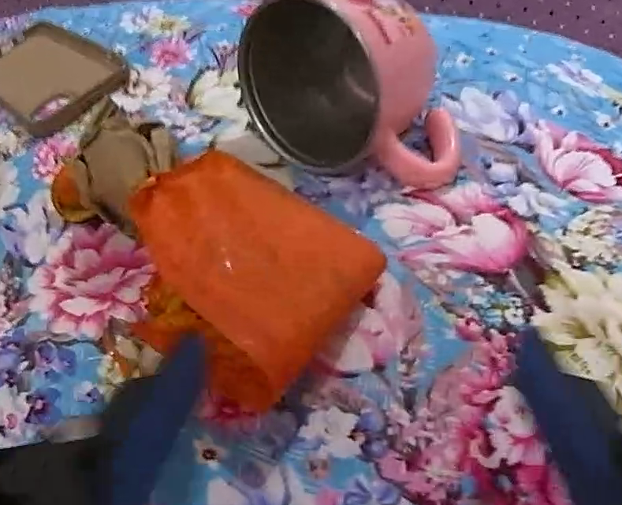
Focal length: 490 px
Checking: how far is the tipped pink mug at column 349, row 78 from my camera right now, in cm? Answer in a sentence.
The camera sees the tipped pink mug at column 349, row 78 at a depth of 20.2 cm.
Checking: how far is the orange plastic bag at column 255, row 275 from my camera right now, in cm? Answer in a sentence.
The camera sees the orange plastic bag at column 255, row 275 at a depth of 13.9 cm.
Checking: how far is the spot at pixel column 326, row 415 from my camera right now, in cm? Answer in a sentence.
The camera sees the spot at pixel column 326, row 415 at a depth of 13.6 cm.
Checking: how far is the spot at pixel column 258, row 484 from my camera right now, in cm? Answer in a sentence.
The camera sees the spot at pixel column 258, row 484 at a depth of 12.3 cm.
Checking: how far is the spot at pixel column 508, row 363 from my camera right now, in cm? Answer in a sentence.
The camera sees the spot at pixel column 508, row 363 at a depth of 14.0 cm.
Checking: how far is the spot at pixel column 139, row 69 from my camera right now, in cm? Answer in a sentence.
The camera sees the spot at pixel column 139, row 69 at a depth of 27.1 cm.
